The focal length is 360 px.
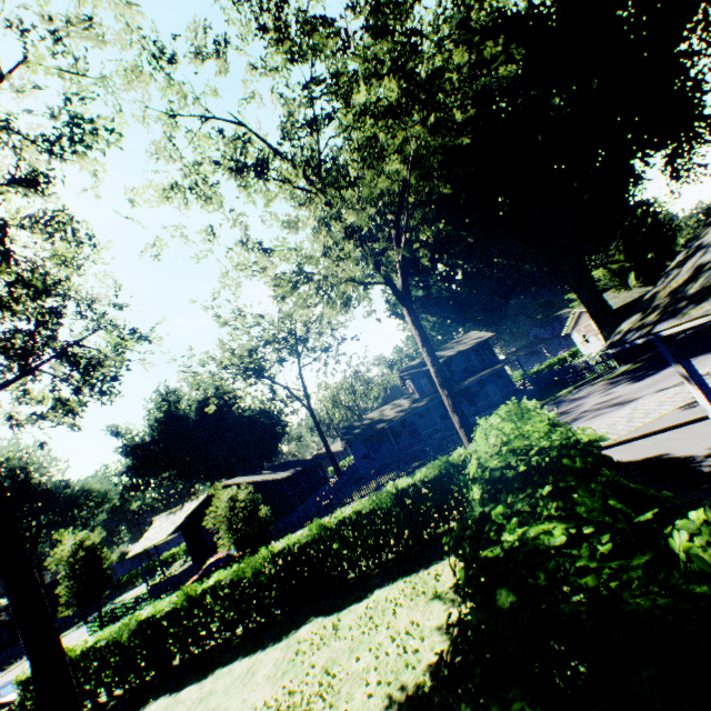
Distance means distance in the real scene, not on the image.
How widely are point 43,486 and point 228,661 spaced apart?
89127mm

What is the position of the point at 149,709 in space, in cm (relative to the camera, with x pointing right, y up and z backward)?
(-618, -1061, -1066)

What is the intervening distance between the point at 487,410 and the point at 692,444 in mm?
26346

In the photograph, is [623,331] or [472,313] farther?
[472,313]

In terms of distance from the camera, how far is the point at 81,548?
92.9 feet

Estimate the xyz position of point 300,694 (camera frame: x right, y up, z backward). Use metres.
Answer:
(-1.18, -7.30, -7.65)

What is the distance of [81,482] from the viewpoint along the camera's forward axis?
241ft

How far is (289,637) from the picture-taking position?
10695 millimetres

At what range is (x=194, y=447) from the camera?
51.3m

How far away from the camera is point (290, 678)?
27.8ft

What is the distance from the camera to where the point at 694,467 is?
8.65 meters

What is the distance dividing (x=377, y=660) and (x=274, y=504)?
2863cm

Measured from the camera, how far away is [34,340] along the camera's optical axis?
440 inches

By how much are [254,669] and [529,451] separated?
386 inches

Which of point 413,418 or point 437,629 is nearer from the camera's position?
point 437,629

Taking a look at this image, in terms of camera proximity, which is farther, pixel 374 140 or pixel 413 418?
pixel 413 418

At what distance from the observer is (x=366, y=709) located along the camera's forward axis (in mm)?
6293

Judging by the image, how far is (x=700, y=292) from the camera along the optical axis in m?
5.33

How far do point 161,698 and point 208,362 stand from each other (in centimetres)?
3836

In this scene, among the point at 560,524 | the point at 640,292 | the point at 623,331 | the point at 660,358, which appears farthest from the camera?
the point at 640,292

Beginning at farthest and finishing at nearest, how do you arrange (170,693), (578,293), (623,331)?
(578,293)
(170,693)
(623,331)

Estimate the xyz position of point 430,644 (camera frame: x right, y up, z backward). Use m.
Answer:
(1.50, -5.79, -7.12)

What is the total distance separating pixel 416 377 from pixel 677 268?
35.3 m
